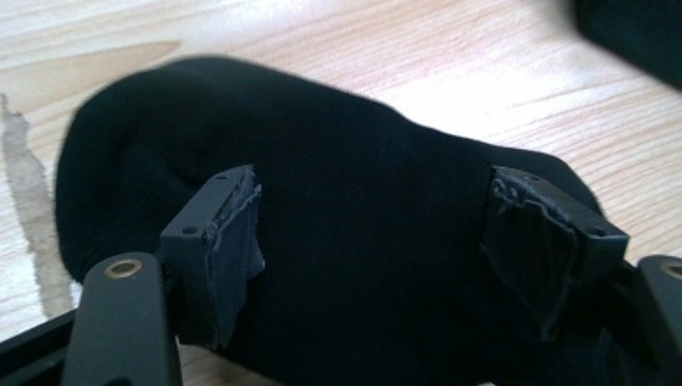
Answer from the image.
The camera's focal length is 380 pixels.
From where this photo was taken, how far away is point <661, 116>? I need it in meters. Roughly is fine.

0.15 meters

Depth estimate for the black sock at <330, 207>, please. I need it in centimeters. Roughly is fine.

10 centimeters

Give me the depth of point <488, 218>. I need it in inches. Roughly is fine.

4 inches

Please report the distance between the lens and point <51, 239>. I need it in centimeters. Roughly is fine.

10 centimeters

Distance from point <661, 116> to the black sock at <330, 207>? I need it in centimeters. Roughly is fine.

14 centimeters

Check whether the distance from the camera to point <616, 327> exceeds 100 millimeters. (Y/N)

N

